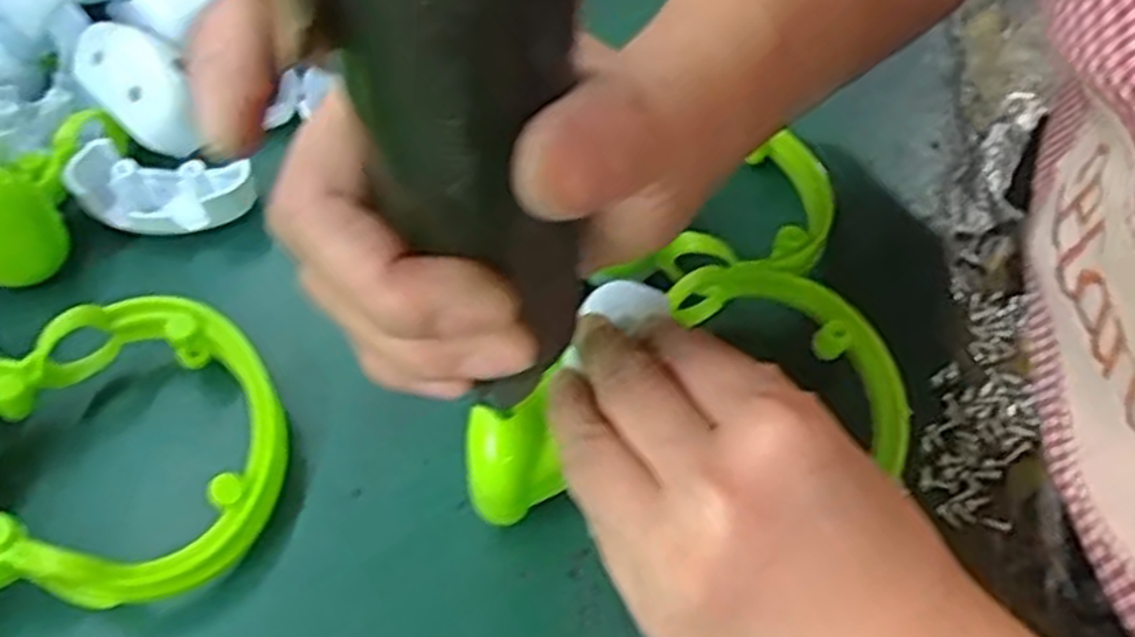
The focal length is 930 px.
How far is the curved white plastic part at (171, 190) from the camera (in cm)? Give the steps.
Opposite edges: (61, 174), (255, 202)
Real size ≈ 7.6 cm
Size in pixels = √((255 − 61)² + (202 − 174)²) = 196 px
Depth = focal length × real size / size in pixels = 930 × 7.6 / 196 = 36.1 cm
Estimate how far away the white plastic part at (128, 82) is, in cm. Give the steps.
Opposite edges: (84, 30), (201, 146)
Real size ≈ 6.7 cm
Size in pixels = √((201 − 84)² + (146 − 30)²) = 165 px
Depth = focal length × real size / size in pixels = 930 × 6.7 / 165 = 37.8 cm
